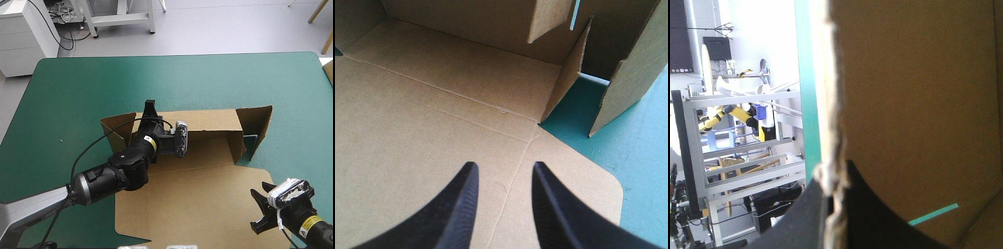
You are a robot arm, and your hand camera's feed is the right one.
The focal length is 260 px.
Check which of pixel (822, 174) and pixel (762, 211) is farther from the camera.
pixel (762, 211)
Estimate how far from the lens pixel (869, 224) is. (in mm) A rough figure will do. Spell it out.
sixty-eight millimetres
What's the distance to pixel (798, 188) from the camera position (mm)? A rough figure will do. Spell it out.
three thousand three hundred eighty-two millimetres
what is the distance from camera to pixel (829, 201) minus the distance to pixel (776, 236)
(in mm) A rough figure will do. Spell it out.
twenty millimetres
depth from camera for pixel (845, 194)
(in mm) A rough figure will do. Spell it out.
eighty-seven millimetres
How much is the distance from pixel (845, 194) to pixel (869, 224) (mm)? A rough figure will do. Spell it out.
twenty millimetres
